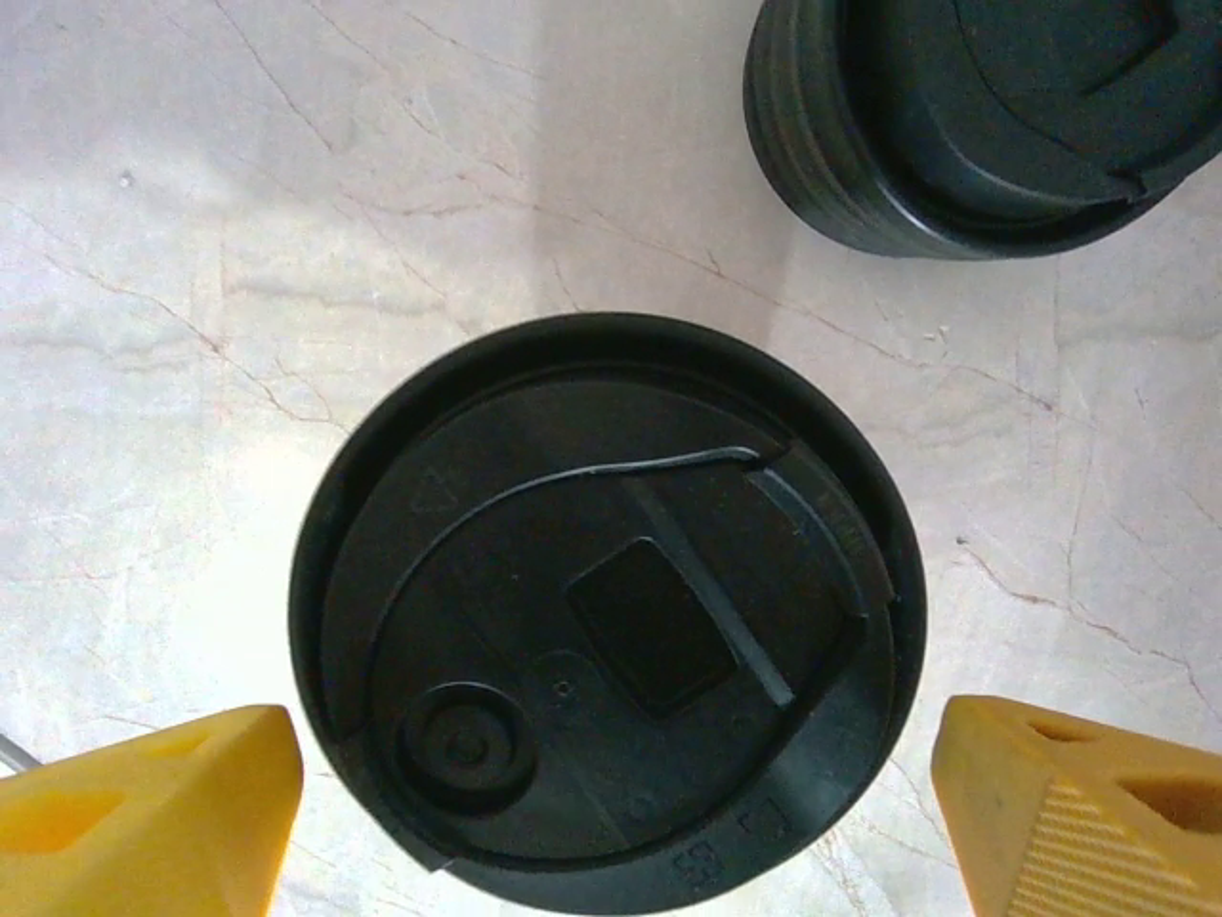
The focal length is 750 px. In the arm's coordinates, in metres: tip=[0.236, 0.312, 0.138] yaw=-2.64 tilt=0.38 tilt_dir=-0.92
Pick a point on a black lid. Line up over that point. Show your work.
Black lid: at (608, 600)
Spot straight below the gripper: (614, 737)
Error right in the image ≈ -0.001 m
Error up in the image ≈ 0.017 m
Image right, in the arm's axes = (cos(yaw), sin(yaw)) = (cos(-2.64), sin(-2.64)) = (-0.877, -0.481)
Image up, in the arm's axes = (-sin(yaw), cos(yaw)) = (0.481, -0.877)
Move = error right × image right + error up × image up = -0.001 × (-0.877, -0.481) + 0.017 × (0.481, -0.877) = (0.009, -0.014) m
Target = tip + move = (0.236, 0.312) + (0.009, -0.014) = (0.245, 0.298) m
Length of the move = √(0.009² + (-0.014)²) = 0.017 m
Lined up already (within 0.02 m)? 0.017 < 0.02, so yes
